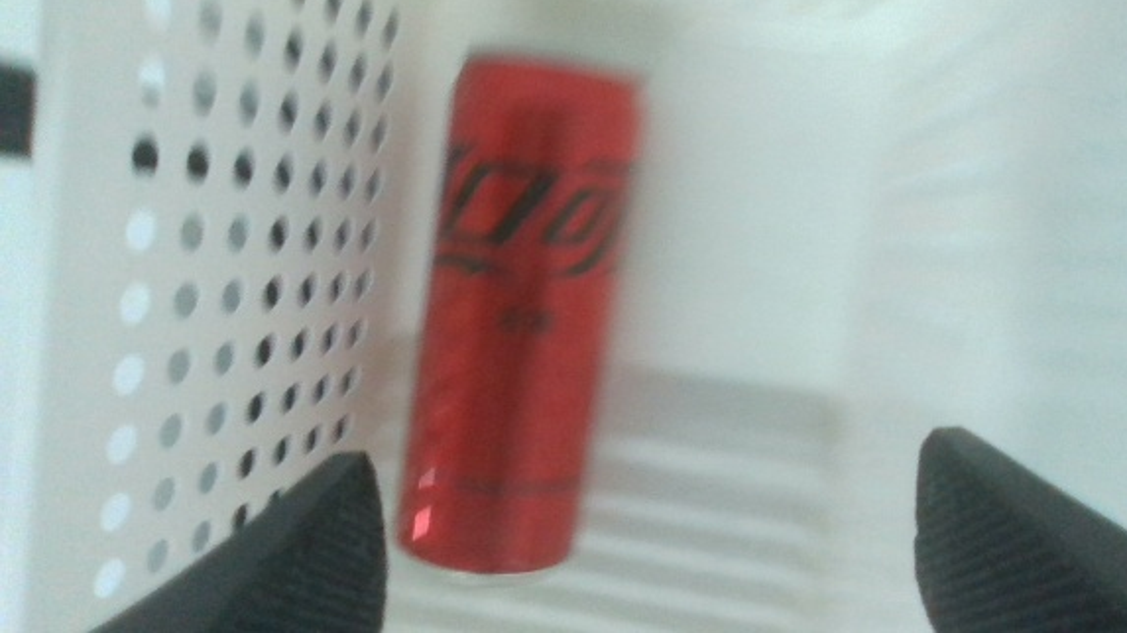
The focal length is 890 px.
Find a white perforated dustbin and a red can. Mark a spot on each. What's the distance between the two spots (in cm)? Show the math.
White perforated dustbin: pixel (217, 221), depth: about 21.2 cm
Red can: pixel (524, 299), depth: about 23.6 cm
Difference across the image: about 7.2 cm
Depth difference = 23.6 - 21.2 = 2.4 cm
Distance = sqrt(difference across the image^2 + depth difference^2) = sqrt(7.2^2 + 2.4^2) = 7.6 cm
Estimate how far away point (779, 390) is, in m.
0.287
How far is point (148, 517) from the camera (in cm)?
20.3
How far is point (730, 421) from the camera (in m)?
0.288
